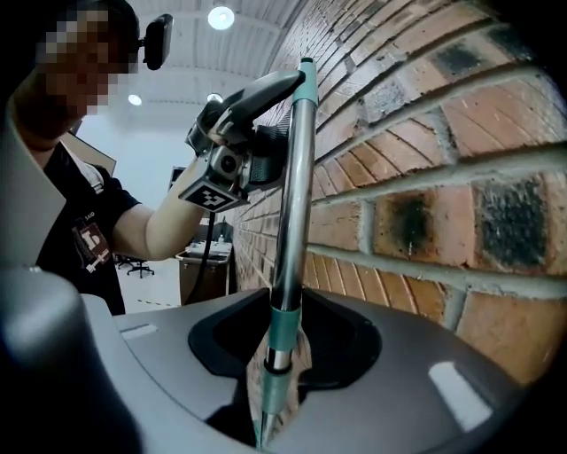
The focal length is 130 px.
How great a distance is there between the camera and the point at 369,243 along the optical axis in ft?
0.340

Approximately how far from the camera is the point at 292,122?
0.306ft

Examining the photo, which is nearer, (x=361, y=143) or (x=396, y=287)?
(x=396, y=287)

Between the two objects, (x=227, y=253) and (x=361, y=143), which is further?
(x=227, y=253)

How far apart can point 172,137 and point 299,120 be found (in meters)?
5.632

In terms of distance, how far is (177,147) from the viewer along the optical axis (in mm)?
3327

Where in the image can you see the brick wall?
(426, 178)

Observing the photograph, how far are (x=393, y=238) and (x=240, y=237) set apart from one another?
1105 mm

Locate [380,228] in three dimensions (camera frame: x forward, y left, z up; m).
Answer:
(0.096, -0.077, -0.003)

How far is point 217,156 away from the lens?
0.120 metres

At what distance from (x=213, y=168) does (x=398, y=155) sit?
0.547 ft

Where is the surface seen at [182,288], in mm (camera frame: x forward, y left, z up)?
(892, 858, -533)

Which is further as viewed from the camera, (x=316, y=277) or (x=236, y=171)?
(x=316, y=277)

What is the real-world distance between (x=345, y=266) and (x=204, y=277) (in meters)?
1.136

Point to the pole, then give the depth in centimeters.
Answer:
(292,196), 10.2 centimeters

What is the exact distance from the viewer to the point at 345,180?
0.442 ft

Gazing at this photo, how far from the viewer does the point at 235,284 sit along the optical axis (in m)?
1.179

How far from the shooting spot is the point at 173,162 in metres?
3.326

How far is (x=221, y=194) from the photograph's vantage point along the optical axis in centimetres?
14.0
